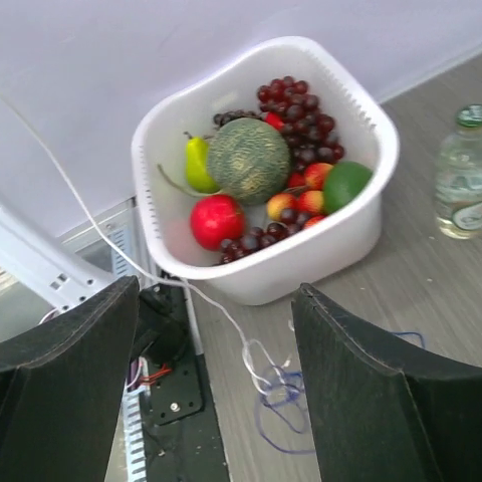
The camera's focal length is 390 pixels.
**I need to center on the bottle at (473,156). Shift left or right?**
Right.

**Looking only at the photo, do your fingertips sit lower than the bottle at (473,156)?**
Yes.

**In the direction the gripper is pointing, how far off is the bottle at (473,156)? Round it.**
21 cm.

